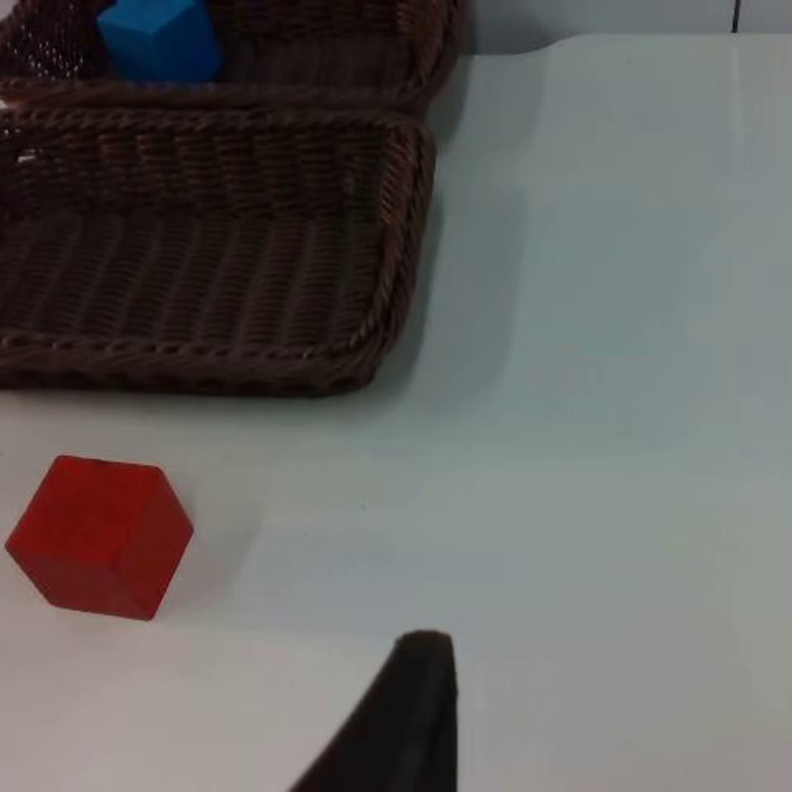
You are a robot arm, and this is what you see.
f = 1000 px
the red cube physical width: 2.6in
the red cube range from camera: 16.2in
